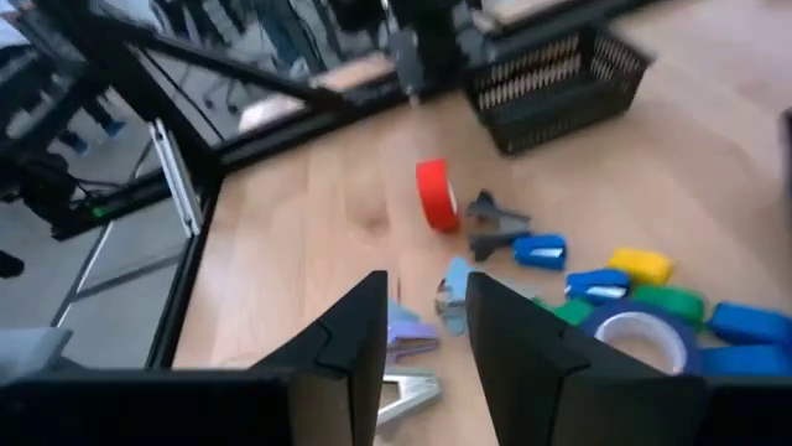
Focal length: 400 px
Starting from the middle of the photo, should the arm slide left or right to avoid the blue stapler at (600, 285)? Format: JSON
Answer:
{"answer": "left"}
If the gripper slid straight sideways into the blue stapler, which side of the blue stapler, as the camera sees it, would not take the hit, right or left? Format: JSON
Answer:
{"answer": "right"}
During a right-to-left gripper sweep in the camera's view, is the blue tape roll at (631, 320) reached after or before the gripper's present spot? Format: JSON
Answer:
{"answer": "before"}
